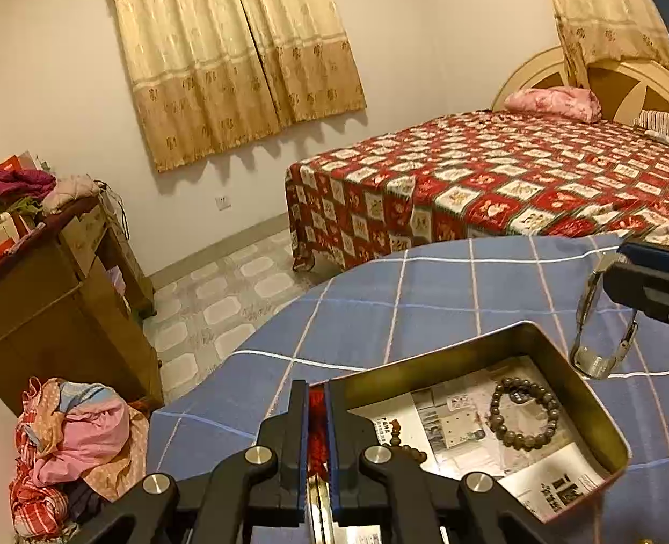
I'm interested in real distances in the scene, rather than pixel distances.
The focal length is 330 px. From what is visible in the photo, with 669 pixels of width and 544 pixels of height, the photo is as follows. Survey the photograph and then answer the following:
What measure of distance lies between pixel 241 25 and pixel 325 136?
40.08 inches

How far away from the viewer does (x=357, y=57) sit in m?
2.114

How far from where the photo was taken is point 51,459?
1.829 ft

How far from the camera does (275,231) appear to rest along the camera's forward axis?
7.607ft

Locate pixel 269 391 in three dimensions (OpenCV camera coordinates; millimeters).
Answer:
(-59, 109, 285)

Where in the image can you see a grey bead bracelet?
(524, 413)

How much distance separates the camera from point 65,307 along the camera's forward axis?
74.8 centimetres

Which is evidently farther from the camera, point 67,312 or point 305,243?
point 305,243

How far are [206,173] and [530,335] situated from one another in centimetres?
208.6

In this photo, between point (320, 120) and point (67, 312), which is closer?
point (67, 312)

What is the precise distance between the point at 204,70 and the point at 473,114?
162.7 centimetres

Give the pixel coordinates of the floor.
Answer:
(222,310)

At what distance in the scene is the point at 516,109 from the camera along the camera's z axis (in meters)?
1.657

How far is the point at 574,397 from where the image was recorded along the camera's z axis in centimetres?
18.4

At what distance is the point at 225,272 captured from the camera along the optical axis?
6.478 ft

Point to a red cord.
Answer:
(318, 436)

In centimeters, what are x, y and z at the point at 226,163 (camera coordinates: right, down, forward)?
(-68.5, -71.8, 199.4)

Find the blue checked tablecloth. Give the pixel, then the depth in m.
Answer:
(417, 289), 0.376 m

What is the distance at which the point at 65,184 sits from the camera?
1033mm

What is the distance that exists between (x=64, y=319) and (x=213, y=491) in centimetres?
106.4

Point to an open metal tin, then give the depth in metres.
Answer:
(567, 389), 0.193 metres

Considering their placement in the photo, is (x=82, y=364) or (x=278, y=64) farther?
(x=278, y=64)
